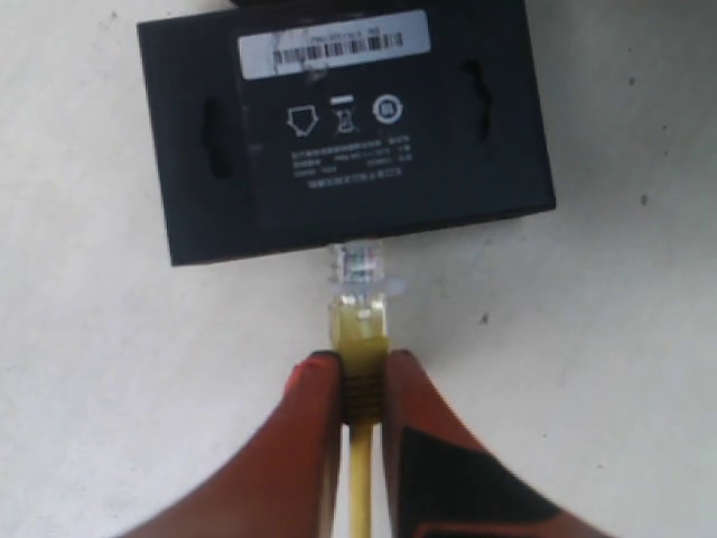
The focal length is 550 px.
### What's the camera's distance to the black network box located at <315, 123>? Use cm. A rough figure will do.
The depth is 11 centimetres.

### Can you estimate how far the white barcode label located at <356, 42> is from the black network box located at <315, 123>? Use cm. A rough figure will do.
2 centimetres

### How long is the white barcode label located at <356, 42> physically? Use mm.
37 millimetres end to end.

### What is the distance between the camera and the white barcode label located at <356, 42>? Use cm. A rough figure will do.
11 centimetres.

